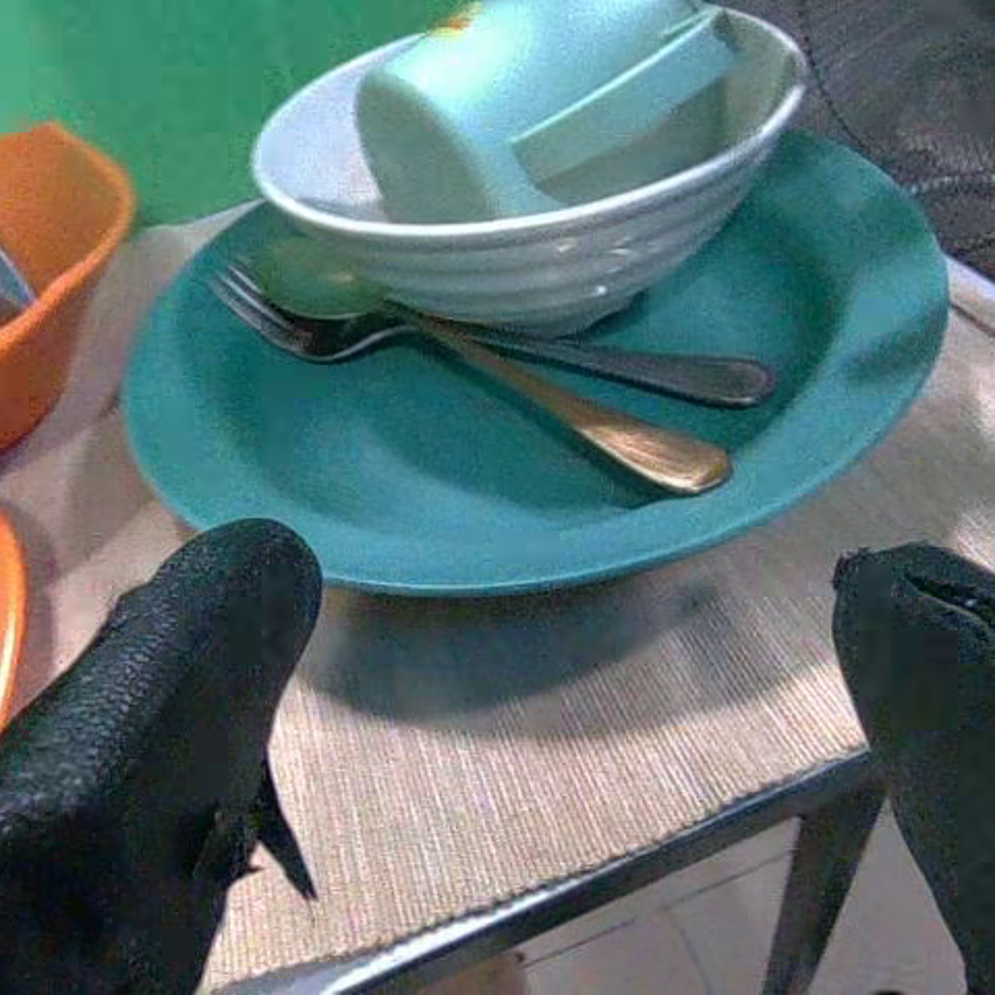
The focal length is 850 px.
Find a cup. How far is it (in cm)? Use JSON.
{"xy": [527, 104], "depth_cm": 19.9}
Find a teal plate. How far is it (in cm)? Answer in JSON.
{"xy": [421, 481], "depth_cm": 22.3}
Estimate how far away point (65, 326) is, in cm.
24.5
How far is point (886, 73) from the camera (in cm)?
52.1
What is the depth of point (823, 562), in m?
0.19
